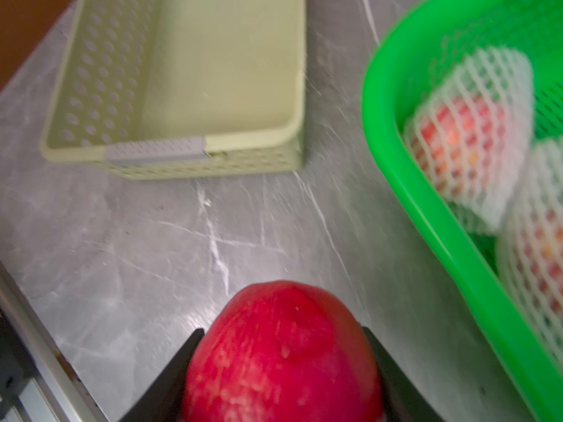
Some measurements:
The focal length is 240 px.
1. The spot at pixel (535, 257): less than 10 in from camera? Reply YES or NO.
YES
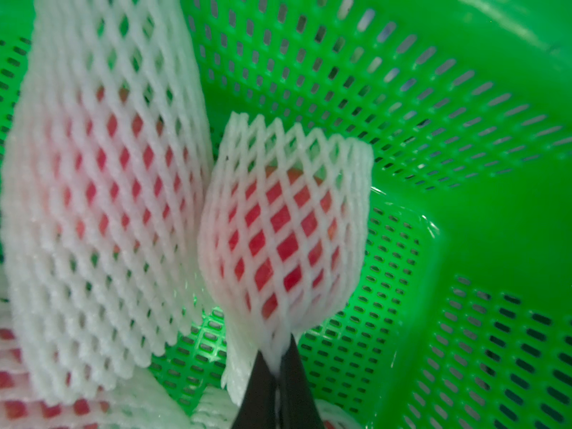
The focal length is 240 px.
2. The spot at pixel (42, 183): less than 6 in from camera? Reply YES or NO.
YES
